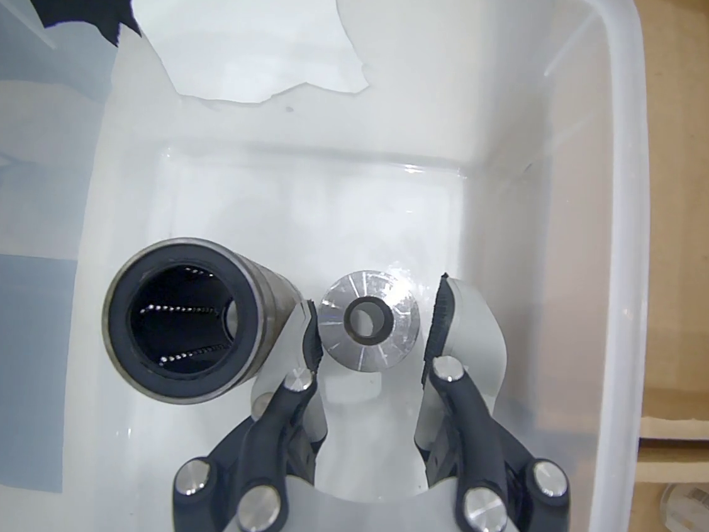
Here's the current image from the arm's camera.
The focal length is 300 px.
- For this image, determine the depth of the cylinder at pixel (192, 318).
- Roughly 12 cm from the viewpoint.
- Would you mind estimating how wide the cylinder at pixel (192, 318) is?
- Maybe 5 cm.
